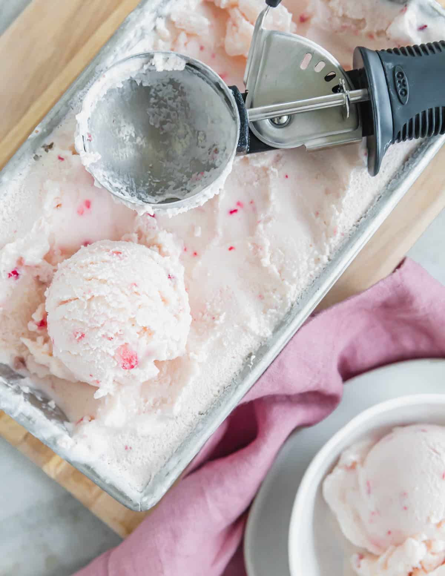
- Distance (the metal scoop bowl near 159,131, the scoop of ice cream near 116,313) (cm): 6.9
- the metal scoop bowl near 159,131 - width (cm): 5.7
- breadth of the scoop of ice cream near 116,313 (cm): 5.4
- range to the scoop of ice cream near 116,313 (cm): 29.4
